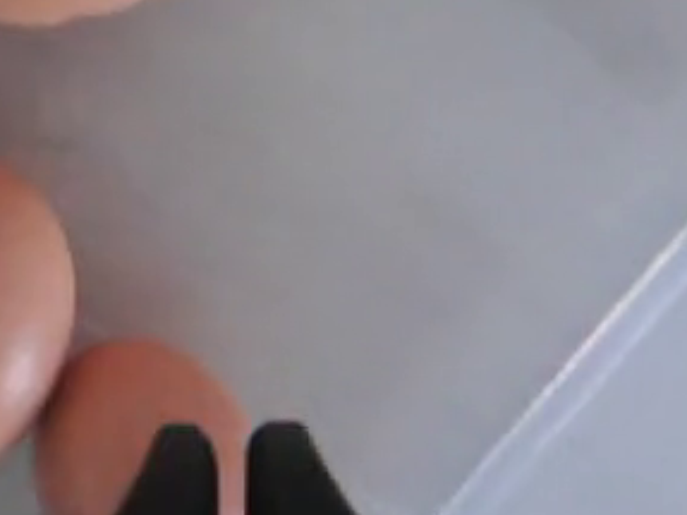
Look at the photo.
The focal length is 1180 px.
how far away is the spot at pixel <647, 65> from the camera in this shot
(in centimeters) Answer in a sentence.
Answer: Along the camera's viewing axis, the spot at pixel <647, 65> is 25.8 cm out.
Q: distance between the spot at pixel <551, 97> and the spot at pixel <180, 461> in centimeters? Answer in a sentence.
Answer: Going straight from the spot at pixel <551, 97> to the spot at pixel <180, 461> covers 16.9 cm.
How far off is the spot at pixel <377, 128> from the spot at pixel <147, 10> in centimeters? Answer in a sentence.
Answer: In the real scene, the spot at pixel <147, 10> and the spot at pixel <377, 128> are separated by 5.4 cm, point to point.
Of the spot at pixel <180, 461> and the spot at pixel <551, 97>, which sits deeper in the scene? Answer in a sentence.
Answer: In terms of distance to the camera, between the spot at pixel <180, 461> and the spot at pixel <551, 97> the larger belongs to the spot at pixel <551, 97>.
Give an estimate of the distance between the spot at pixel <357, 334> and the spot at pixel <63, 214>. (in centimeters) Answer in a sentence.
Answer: The spot at pixel <357, 334> and the spot at pixel <63, 214> are 7.1 cm apart.
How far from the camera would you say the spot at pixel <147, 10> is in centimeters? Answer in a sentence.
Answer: From the viewpoint of this photo, the spot at pixel <147, 10> is 22.5 cm away.
